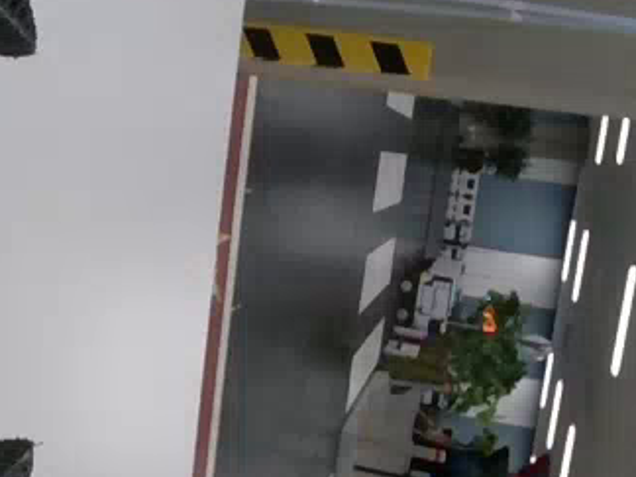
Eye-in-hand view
what is distance of the spot at <503, 146> to the camera
(in metres) -> Close to 11.19 metres.
Now determine: the spot at <297, 105> or the spot at <138, 165>, which is farther from the camera? -> The farther one is the spot at <297, 105>.
Looking at this photo, what's the depth of the spot at <434, 4>? (in metres) -> Approximately 2.08 metres.
